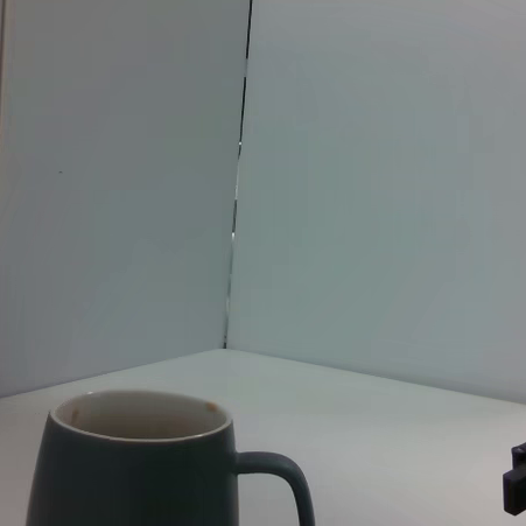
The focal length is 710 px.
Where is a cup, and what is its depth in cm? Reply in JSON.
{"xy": [141, 460], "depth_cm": 25.9}
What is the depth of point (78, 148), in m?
0.69
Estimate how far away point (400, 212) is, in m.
0.86
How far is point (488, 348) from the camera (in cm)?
80.9
